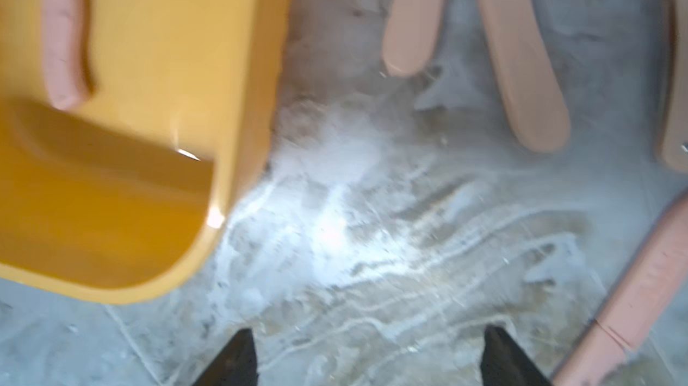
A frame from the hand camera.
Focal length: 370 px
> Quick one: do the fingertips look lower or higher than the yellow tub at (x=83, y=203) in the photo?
lower
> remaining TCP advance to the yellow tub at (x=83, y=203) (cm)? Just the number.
7.0
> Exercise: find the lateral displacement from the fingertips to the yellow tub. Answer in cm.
12.9 to the left
